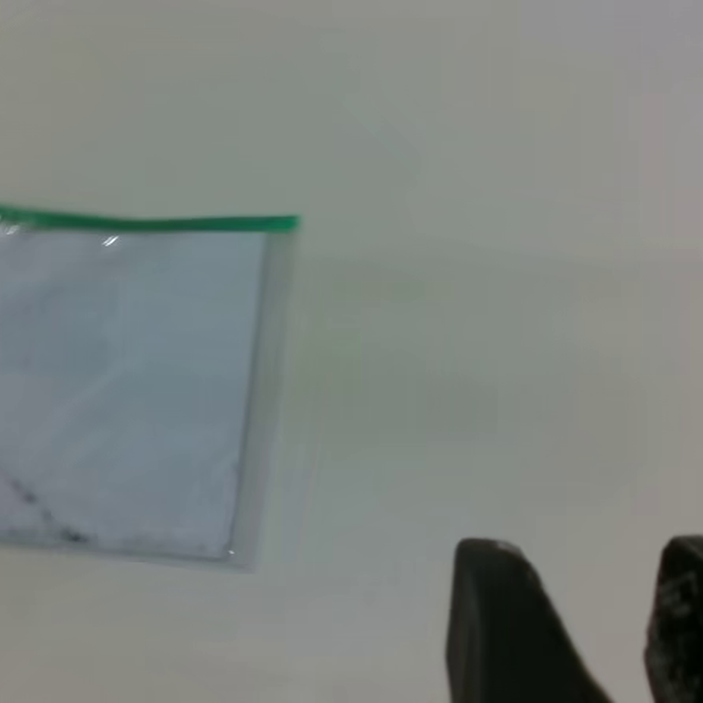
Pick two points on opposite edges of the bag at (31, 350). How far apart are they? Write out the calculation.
Actual size ≈ 20.9 cm
Edges: (14, 542), (44, 212)
Apparent size = sqrt((44 - 14)^2 + (542 - 212)^2) = 331 px
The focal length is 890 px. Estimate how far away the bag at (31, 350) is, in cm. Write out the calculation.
Depth = focal length * actual size / apparent size = 890 * 20.9 / 331 = 56.2 cm
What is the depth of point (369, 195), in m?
0.561
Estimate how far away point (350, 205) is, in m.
0.560
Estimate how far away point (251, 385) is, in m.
0.521
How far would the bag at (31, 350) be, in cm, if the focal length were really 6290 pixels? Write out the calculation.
Depth = focal length * actual size / apparent size = 6290 * 20.9 / 331 = 397.2 cm
